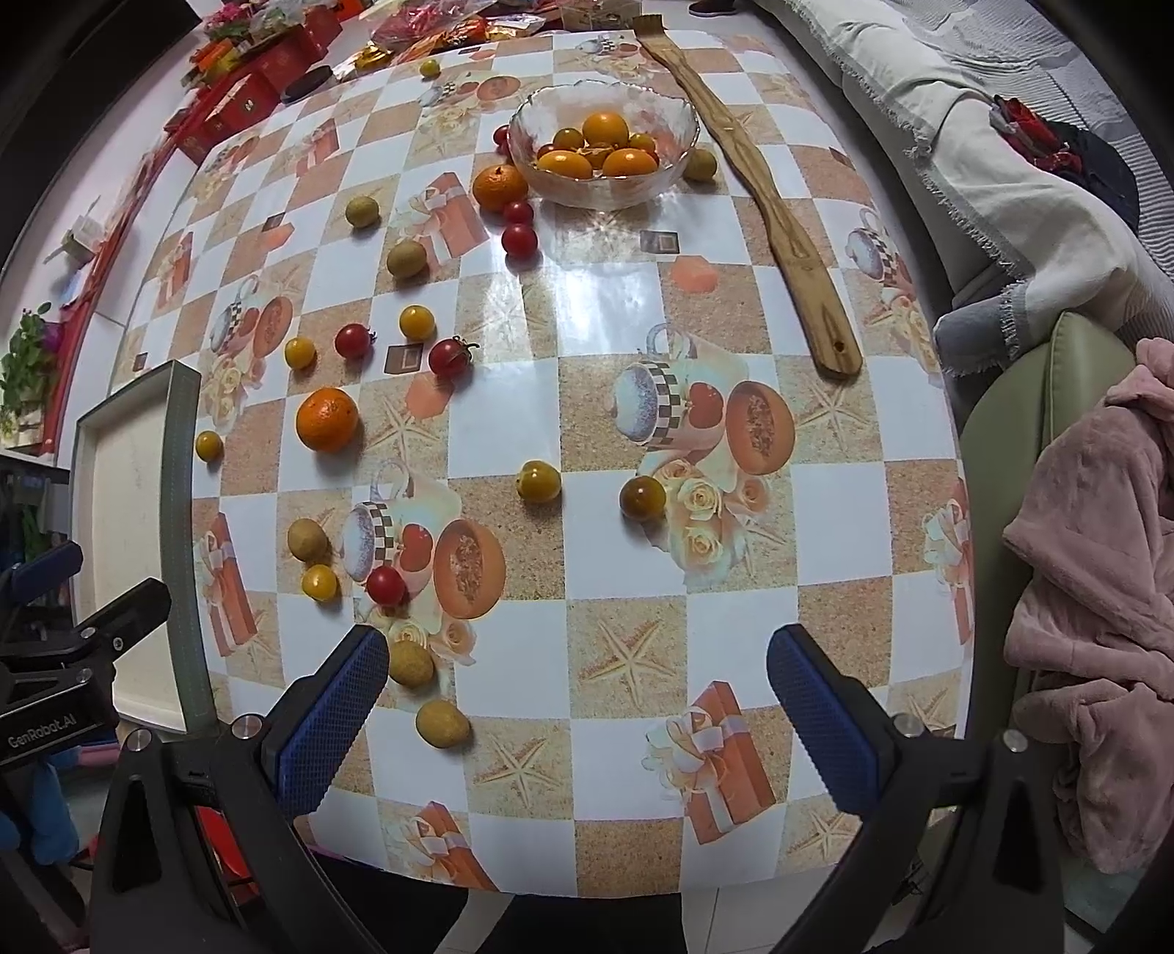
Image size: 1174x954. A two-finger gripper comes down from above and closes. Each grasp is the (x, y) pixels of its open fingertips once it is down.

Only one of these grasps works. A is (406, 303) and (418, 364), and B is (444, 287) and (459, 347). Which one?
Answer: A

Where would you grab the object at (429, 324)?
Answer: [[395, 350], [448, 305]]

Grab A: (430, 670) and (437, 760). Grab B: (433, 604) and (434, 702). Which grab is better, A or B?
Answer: A

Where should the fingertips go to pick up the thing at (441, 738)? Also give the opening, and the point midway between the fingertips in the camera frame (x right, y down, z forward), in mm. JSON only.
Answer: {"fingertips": [[417, 686], [480, 749]], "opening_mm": 50, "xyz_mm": [-71, 120, 222]}

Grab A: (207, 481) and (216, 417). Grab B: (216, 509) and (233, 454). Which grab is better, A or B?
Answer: A

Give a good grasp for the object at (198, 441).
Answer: [[208, 476], [222, 421]]

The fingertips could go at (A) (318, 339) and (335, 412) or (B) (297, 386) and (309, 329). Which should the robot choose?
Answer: B

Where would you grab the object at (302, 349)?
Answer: [[288, 384], [322, 331]]

